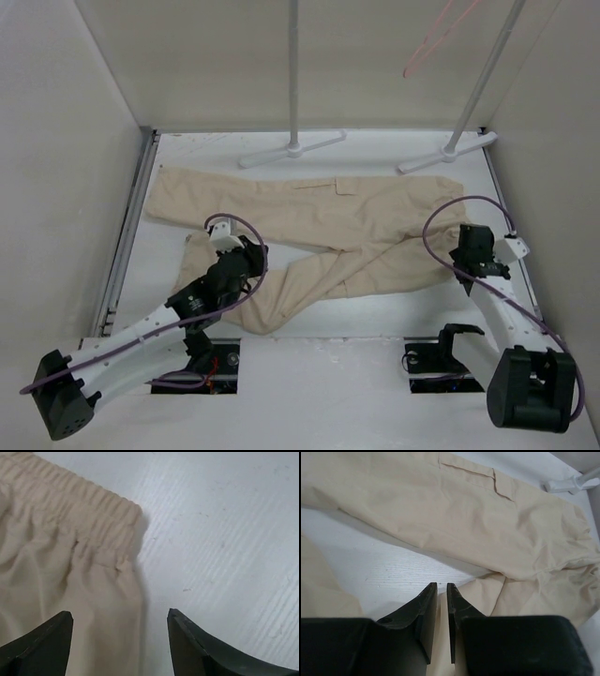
From the lens, point 220,618 is about 191 millimeters away.
Point 233,639 and point 233,488 are 103 millimeters apart.
As far as I can tell, the trousers at 10,565 are 200 millimeters from the camera.
The distance from the camera to point 189,542 is 194 millimeters.
Relative to the camera, point 268,514 sits at a depth of 188 millimeters.
Looking through the camera, point 7,622 is about 196 millimeters away.
